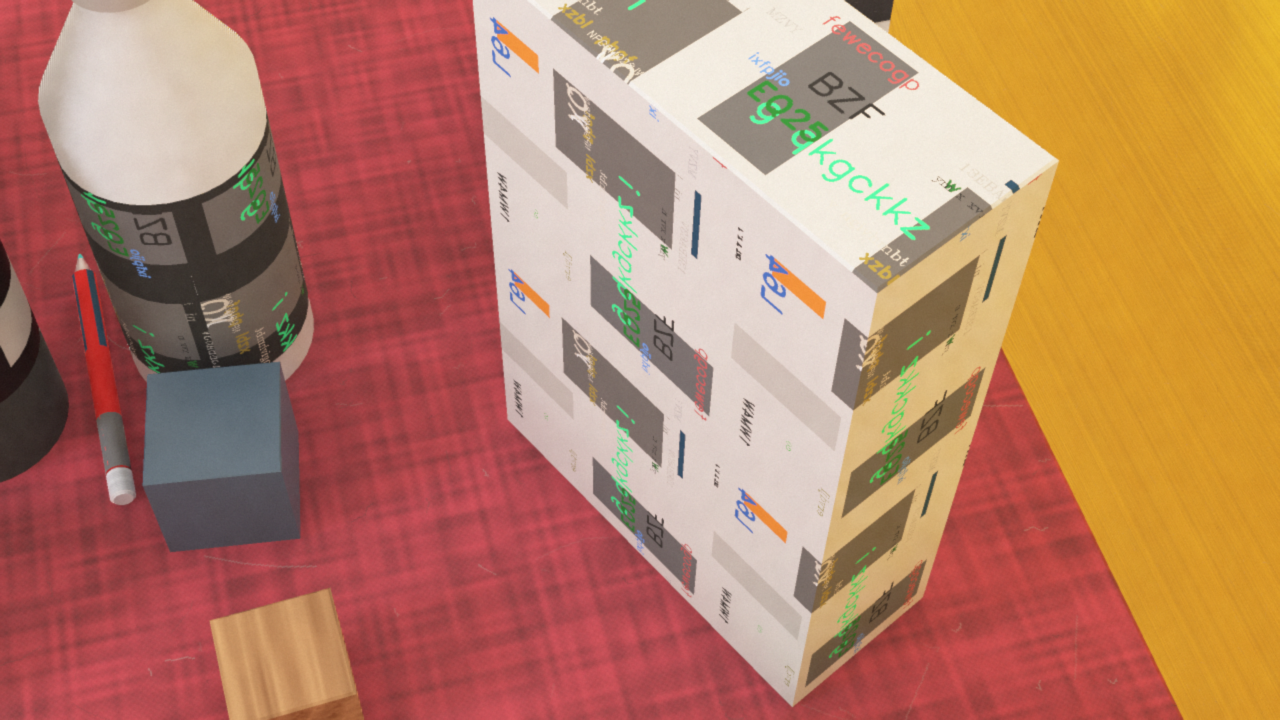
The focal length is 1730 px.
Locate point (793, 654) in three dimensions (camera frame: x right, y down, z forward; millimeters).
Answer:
(48, 92, 539)

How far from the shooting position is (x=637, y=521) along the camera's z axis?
58.2cm

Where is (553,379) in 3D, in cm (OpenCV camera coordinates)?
(-2.9, 0.6, 57.1)

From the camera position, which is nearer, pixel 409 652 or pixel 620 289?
pixel 620 289

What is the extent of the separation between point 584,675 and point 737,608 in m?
0.057

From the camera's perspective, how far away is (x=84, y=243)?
0.675 metres

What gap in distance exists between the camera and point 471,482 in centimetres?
61.4

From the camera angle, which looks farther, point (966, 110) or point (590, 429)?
point (590, 429)

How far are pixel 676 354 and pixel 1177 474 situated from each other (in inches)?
23.79

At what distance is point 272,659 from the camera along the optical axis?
531 millimetres

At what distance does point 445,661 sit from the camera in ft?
1.881

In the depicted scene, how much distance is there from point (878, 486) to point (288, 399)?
0.745 ft

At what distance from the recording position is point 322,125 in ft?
2.340

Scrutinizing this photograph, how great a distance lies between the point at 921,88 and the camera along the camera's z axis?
0.424 meters

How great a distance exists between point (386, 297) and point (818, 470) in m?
0.255

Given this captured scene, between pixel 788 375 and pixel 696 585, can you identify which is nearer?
pixel 788 375

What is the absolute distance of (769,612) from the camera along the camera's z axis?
1.759 feet
